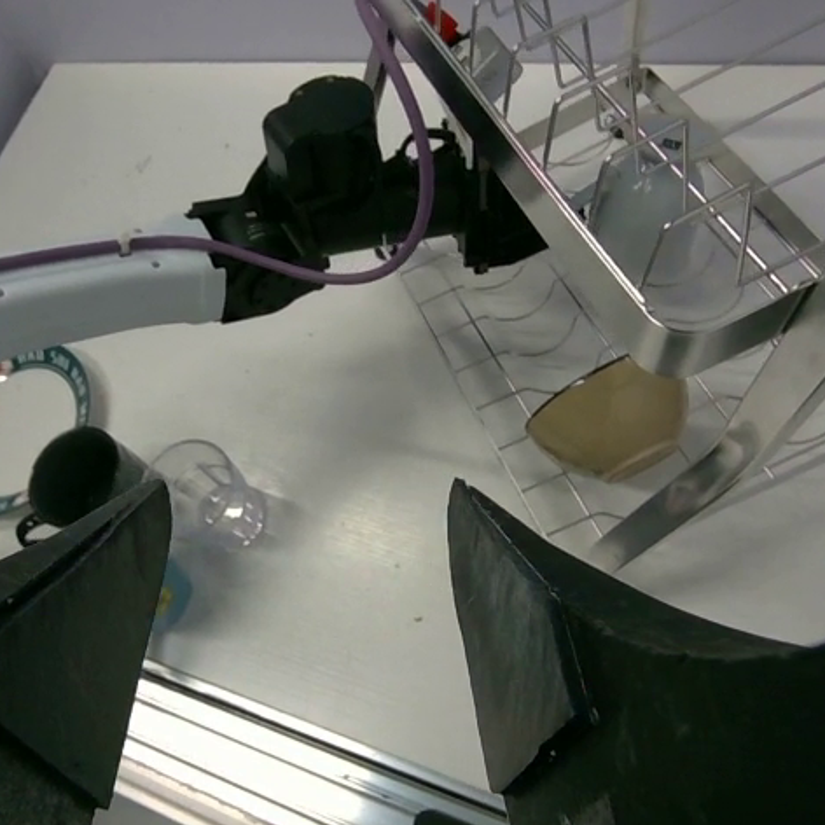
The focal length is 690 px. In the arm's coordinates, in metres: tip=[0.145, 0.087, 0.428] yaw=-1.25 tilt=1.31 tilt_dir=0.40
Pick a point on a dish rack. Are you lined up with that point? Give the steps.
Dish rack: at (768, 336)
Spot straight below the gripper: (488, 659)
Offset right in the image: about 0.125 m
Offset up in the image: about 0.068 m
Image right, in the arm's axes = (cos(yaw), sin(yaw)) = (cos(-1.25), sin(-1.25)) = (0.315, -0.949)
Image up, in the arm's axes = (-sin(yaw), cos(yaw)) = (0.949, 0.315)
Move = offset right * image right + offset up * image up = 0.125 * (0.315, -0.949) + 0.068 * (0.949, 0.315) = (0.104, -0.097) m
Goal = tip + move = (0.145, 0.087) + (0.104, -0.097) = (0.249, -0.010) m
Distance to move = sqrt(0.104^2 + (-0.097)^2) = 0.142 m
Lined up (within 0.02 m)? 0.142 >= 0.02, so no
